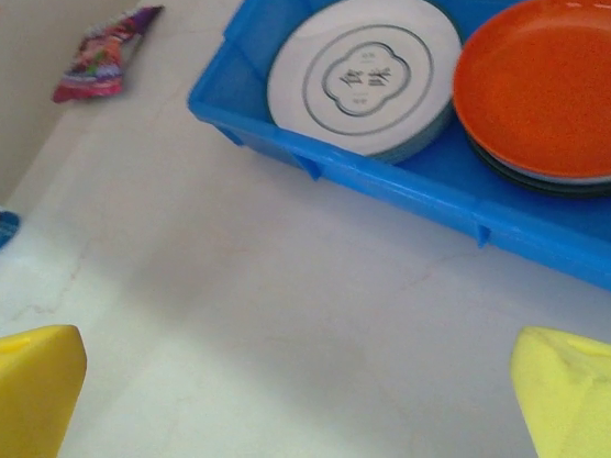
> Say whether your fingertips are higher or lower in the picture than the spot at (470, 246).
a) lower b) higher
a)
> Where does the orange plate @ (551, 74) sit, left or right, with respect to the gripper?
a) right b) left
a)
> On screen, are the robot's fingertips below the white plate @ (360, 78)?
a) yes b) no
a)
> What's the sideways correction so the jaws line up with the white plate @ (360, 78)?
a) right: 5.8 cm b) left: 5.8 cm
a)
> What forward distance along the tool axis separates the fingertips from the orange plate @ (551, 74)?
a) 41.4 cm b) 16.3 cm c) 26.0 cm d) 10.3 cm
c)
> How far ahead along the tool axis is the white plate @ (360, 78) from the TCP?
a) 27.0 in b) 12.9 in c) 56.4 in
b)
